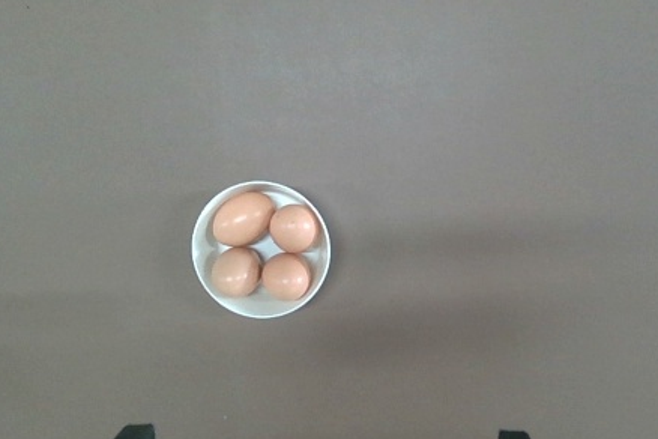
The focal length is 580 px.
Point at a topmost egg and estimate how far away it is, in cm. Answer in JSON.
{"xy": [241, 221], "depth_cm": 50.5}
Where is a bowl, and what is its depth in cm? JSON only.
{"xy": [257, 304], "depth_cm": 51.7}
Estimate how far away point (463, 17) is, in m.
0.52
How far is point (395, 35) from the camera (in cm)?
51.9
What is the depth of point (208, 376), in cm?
56.7
